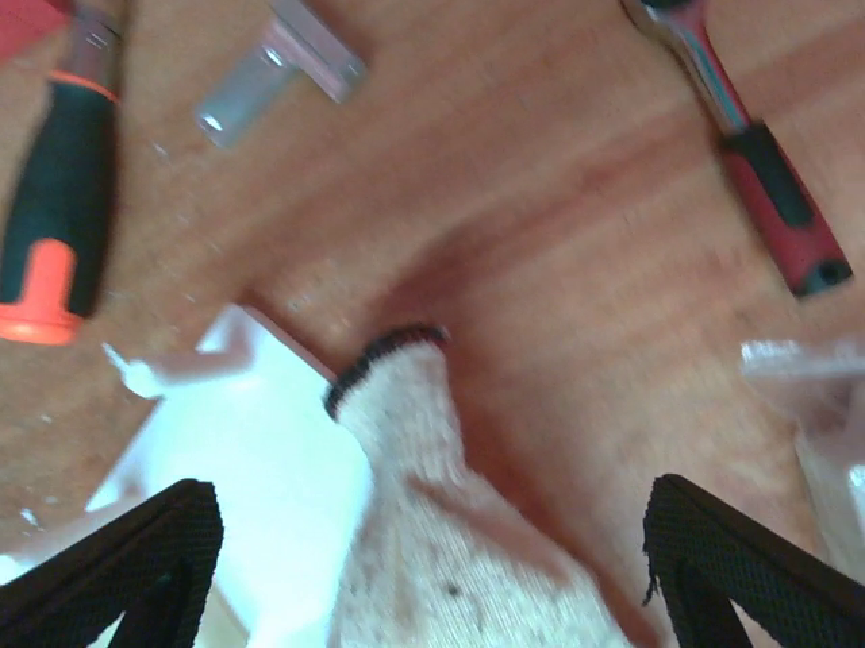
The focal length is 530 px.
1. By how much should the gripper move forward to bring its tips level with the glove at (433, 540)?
33 mm
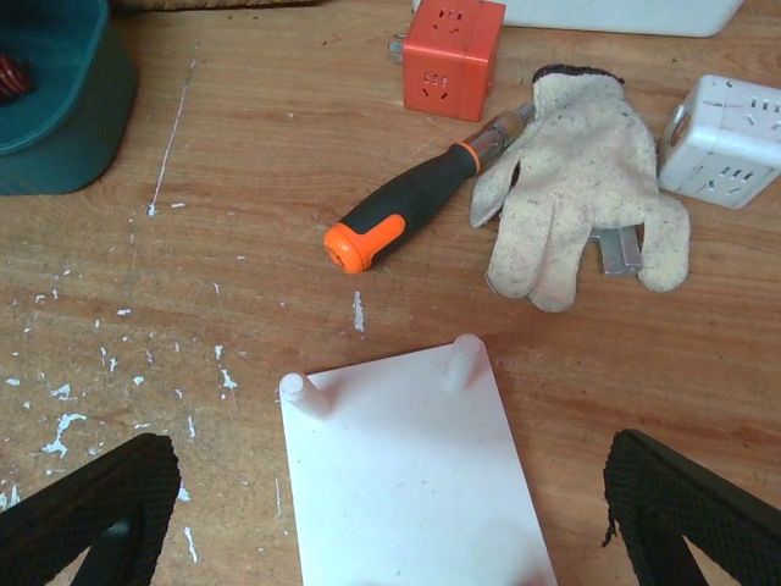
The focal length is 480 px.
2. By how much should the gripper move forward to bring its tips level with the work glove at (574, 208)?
201 mm
